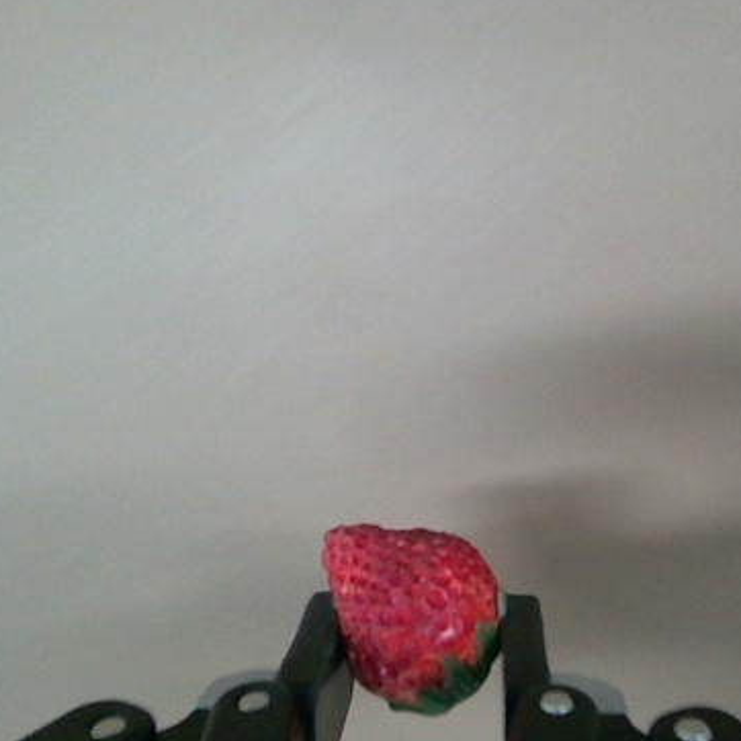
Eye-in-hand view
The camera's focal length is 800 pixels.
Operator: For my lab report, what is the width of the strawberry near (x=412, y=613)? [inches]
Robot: 1.1 in.
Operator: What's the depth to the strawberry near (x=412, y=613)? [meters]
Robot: 0.135 m.
